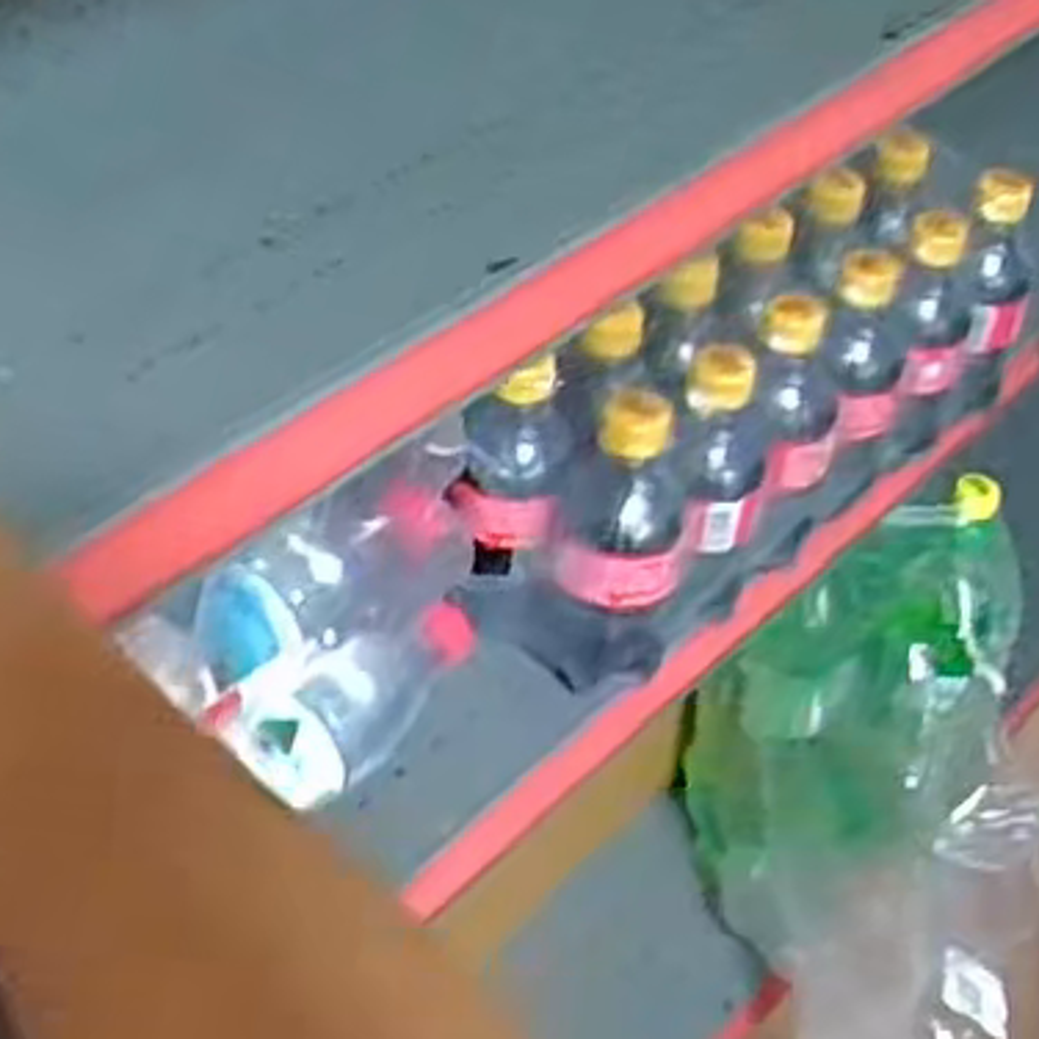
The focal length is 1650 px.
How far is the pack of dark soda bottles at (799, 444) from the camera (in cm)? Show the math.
Opposite edges: (482, 633), (1029, 174)
True span ≈ 37.6 cm
Span in pixels = √((1029 - 482)² + (633 - 174)²) = 714 px
Distance from the camera = focal length · true span / span in pixels = 1650 · 37.6 / 714 = 86.9 cm
